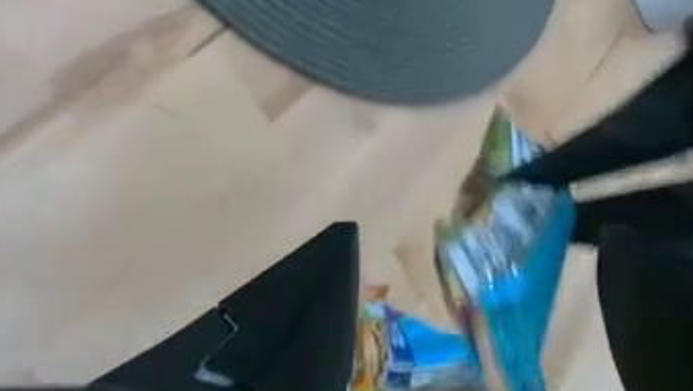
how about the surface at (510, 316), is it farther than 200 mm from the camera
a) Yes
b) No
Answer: b
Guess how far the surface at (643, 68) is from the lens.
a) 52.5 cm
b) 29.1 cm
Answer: a
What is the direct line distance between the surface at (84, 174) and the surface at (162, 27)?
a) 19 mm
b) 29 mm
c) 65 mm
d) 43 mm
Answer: c
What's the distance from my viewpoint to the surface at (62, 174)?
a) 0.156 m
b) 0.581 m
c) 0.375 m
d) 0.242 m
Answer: d
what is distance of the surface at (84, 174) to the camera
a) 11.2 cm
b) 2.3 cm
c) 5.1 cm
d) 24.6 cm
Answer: d
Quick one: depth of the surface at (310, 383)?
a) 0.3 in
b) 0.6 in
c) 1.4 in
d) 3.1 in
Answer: d
